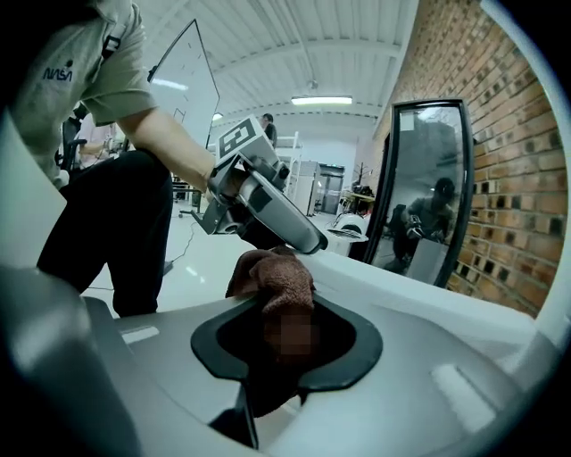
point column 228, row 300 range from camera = 0.080 m
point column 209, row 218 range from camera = 0.162 m
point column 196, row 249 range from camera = 0.883 m
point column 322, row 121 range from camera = 3.038 m
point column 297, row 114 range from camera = 3.156 m
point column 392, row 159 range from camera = 0.497 m
